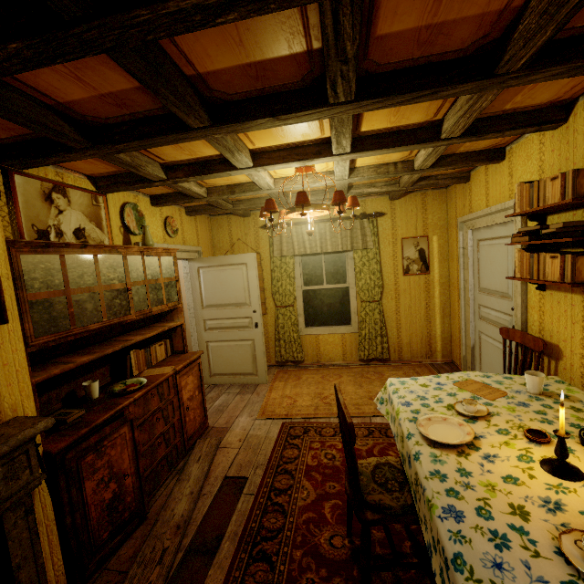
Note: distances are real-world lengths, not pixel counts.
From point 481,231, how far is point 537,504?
3.37 m

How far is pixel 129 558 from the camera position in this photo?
2012mm

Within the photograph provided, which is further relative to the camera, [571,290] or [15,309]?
[571,290]

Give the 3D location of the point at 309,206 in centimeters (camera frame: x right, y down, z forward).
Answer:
(17, -83, 283)

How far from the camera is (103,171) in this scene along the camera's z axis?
8.97 feet

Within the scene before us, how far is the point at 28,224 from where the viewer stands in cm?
224

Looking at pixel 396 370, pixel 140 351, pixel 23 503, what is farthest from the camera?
pixel 396 370

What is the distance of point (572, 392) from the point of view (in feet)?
6.61

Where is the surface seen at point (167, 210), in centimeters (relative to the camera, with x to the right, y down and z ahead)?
(-174, -114, 409)

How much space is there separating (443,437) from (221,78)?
2.30 meters

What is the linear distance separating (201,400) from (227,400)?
88 centimetres

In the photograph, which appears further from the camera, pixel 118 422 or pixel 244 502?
pixel 244 502

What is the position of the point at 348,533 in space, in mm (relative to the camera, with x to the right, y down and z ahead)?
(389, 1672, 2023)

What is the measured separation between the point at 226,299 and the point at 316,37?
12.2ft

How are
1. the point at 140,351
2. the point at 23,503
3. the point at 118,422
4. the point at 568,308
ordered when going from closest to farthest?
the point at 23,503 → the point at 118,422 → the point at 568,308 → the point at 140,351

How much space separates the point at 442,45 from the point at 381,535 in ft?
9.69

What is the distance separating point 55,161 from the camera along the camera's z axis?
211 cm

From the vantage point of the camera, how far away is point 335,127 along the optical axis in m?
1.98

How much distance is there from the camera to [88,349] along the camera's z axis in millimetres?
2449

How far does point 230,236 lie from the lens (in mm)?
5395

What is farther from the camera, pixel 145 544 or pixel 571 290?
pixel 571 290

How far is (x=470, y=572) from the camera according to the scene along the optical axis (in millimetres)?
957

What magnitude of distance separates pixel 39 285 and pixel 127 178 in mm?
1450
